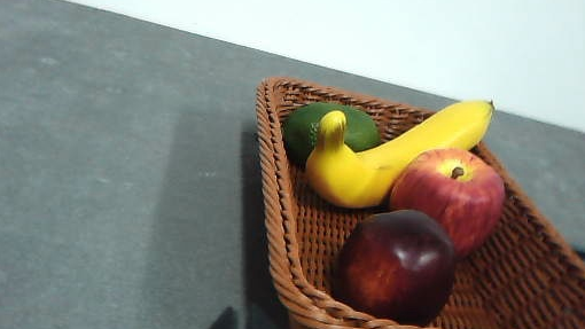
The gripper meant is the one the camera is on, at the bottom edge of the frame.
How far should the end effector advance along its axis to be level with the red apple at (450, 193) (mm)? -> Around 202 mm
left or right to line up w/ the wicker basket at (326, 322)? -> Right
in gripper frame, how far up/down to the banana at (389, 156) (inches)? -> 1.4 in down
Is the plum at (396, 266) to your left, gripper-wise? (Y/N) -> N
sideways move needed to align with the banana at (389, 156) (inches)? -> 4.2 in right
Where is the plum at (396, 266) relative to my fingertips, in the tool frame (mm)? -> 78 mm right, 56 mm down, 133 mm forward
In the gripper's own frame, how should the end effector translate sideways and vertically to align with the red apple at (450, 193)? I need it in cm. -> 12.9 cm right, 4.1 cm down
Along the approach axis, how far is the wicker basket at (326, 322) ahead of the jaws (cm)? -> Around 7.9 cm
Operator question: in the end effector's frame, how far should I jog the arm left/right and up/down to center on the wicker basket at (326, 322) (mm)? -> 34 mm right, 54 mm down
